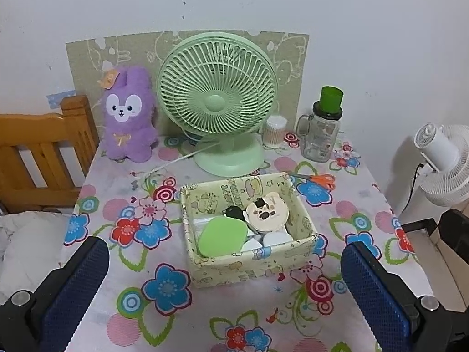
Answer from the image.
- In which direction, rightward or leftward from the camera, would a sideways sweep of the purple plush rabbit at (129, 135) bring it into contact with the green desk fan at (218, 82)?
- rightward
- Suppose you tipped the photo onto its side so its top edge faced right. Which of the purple plush rabbit at (129, 135) or the green desk fan at (218, 82) would sit nearer the left edge?
- the purple plush rabbit
- To keep the purple plush rabbit at (129, 135) from colliding with the green desk fan at (218, 82), which sideways direction in the image should it not be moved, left or right?
- right
- After the wrist spins the camera 360 degrees about its viewing axis, where does the wooden headboard at (0, 168) appear, left or right?
- left
- If the left half of the photo were blacked out, could you still see the part of the wooden headboard at (0, 168)?
- no
